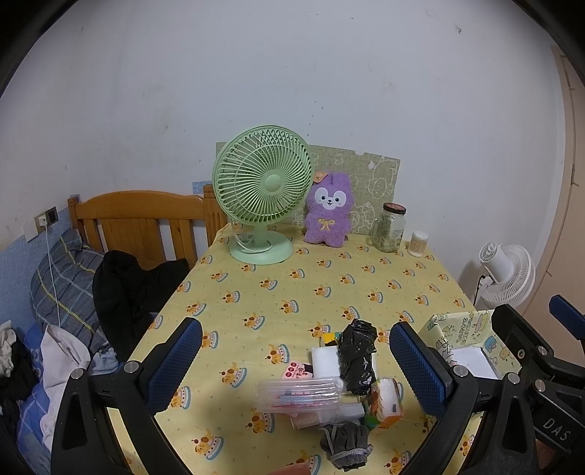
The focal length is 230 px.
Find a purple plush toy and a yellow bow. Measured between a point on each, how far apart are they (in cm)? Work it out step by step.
Purple plush toy: pixel (329, 198), depth ≈ 62.4 cm
Yellow bow: pixel (325, 223), depth ≈ 62.9 cm
Offset across the image ≈ 7.3 cm
Depth offset = 62.9 − 62.4 = 0.5 cm
Total distance = √(offset across the image² + depth offset²) = √(7.3² + 0.5²) = 7.3 cm
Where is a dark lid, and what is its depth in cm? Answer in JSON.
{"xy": [395, 208], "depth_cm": 59.3}
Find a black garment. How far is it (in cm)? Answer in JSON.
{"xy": [127, 292], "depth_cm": 62.9}
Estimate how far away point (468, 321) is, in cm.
27.2
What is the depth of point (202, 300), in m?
0.414
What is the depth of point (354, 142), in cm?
61.3
